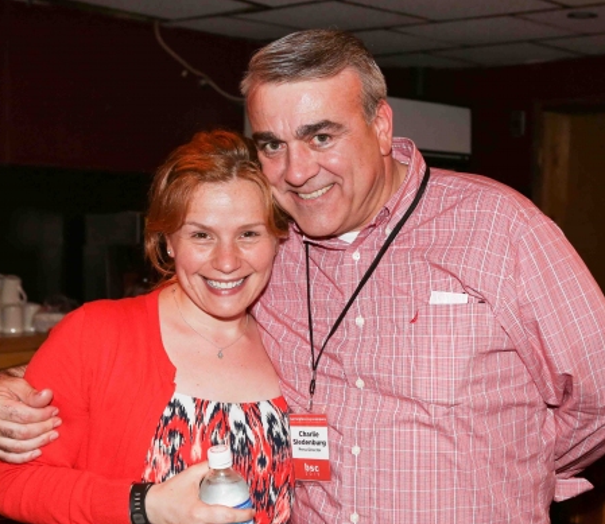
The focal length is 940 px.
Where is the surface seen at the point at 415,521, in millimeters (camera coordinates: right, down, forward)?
(205, 471, 1690)

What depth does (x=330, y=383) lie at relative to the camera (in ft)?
5.90

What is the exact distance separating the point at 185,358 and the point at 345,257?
367 millimetres

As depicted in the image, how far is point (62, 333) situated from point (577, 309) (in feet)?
3.07

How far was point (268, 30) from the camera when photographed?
7.08 meters

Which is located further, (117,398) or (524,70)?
(524,70)

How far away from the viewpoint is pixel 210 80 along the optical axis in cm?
733

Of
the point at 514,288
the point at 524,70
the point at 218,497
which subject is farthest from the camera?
the point at 524,70

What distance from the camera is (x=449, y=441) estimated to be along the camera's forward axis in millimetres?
1696

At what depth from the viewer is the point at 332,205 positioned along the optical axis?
178 centimetres

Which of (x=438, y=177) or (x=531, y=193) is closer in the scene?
(x=438, y=177)

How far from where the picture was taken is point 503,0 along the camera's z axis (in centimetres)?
578

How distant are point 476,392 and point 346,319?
0.93 ft

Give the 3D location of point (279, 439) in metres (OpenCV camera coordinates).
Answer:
(-0.04, 0.34, 1.76)

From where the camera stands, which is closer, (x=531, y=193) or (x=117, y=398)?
(x=117, y=398)

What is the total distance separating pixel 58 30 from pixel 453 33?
112 inches

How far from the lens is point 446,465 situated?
5.55ft

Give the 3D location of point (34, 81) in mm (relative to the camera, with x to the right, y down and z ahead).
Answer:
(-1784, -1200, 6287)

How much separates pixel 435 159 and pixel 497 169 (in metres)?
0.74

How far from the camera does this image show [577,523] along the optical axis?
3702 mm

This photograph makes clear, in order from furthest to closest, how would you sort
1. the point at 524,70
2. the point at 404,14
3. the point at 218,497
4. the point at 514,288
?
the point at 524,70 → the point at 404,14 → the point at 514,288 → the point at 218,497

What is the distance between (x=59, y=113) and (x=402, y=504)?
528cm

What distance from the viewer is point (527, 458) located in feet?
5.83
